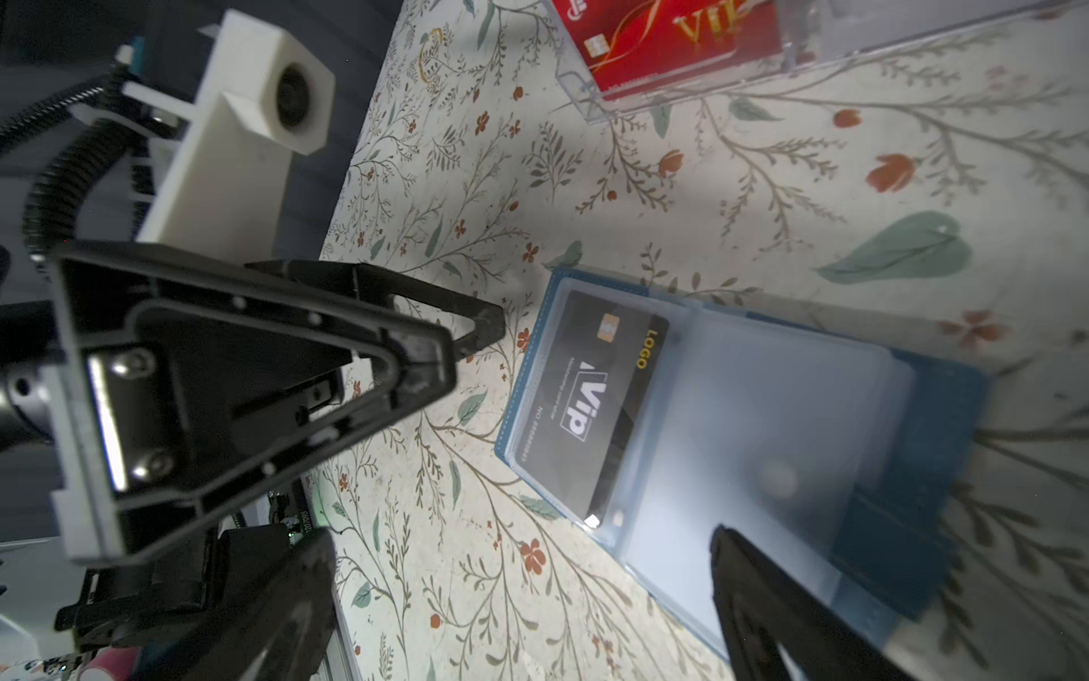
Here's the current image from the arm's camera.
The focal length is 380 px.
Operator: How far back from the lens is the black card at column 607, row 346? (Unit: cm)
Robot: about 16.7 centimeters
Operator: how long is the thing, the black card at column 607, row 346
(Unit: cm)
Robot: about 8.6 centimeters
